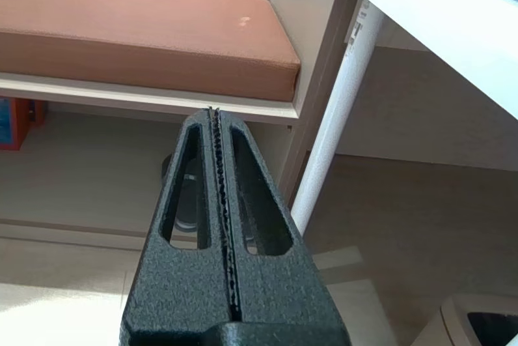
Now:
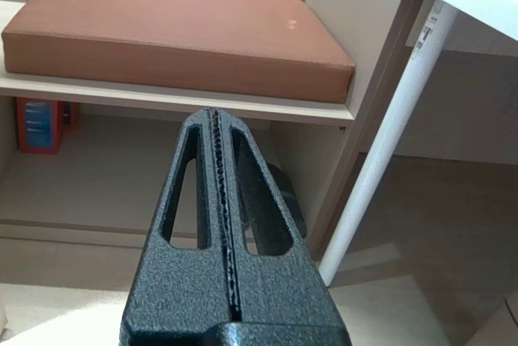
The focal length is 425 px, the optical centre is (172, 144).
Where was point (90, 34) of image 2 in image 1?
[30, 29]
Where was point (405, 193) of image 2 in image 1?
[375, 196]
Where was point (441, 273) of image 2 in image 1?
[402, 278]
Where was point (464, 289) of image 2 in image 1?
[425, 295]
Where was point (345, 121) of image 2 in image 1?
[292, 120]
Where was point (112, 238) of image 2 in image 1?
[65, 235]
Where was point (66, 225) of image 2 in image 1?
[18, 222]
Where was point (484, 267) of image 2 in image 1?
[448, 273]
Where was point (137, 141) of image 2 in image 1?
[101, 139]
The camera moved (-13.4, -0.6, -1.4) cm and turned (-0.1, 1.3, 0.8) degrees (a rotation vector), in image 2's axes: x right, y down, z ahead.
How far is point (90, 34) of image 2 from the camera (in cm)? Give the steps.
In image 1: (30, 29)
Lens distortion: small
Corrected for the turn = (30, 29) rotated by (0.1, -1.3, -0.8) degrees = (18, 29)
Parallax in x = 18 − 90 = -72 px
Pixels from centre = 18 − 172 = -154 px
Depth = (focal length × move right − pixels from centre × move ahead) ÷ parallax = (425 × (-13.4) − (-154) × (-1.4)) ÷ (-72) = (-5695 − 215.6) ÷ (-72) = -5910.6 ÷ (-72) = 82.1 cm
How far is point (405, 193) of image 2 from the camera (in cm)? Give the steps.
In image 1: (375, 196)
Lens distortion: small
Corrected for the turn = (375, 196) rotated by (0.1, -1.3, -0.8) degrees = (364, 192)
Parallax in x = 364 − 405 = -41 px
Pixels from centre = 364 − 172 = 192 px
Depth = (focal length × move right − pixels from centre × move ahead) ÷ parallax = (425 × (-13.4) − 192 × (-1.4)) ÷ (-41) = (-5695 − (-268.8)) ÷ (-41) = -5426.2 ÷ (-41) = 132.3 cm
